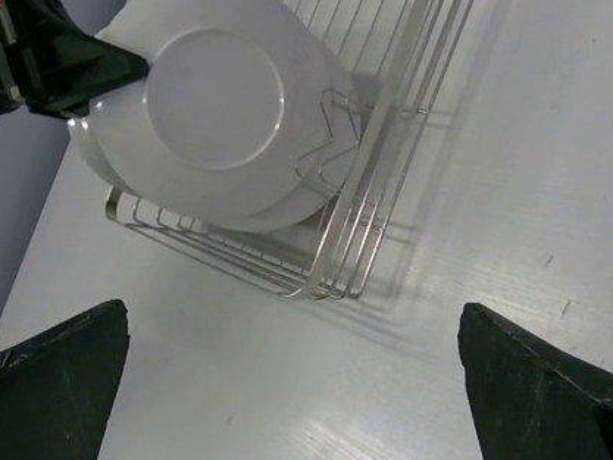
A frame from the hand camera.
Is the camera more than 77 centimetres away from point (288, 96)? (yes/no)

no

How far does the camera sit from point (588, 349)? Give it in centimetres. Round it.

39 centimetres

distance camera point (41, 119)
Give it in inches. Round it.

38 inches

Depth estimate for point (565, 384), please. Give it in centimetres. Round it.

9 centimetres

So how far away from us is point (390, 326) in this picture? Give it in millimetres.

488 millimetres

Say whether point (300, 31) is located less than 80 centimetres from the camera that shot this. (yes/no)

yes

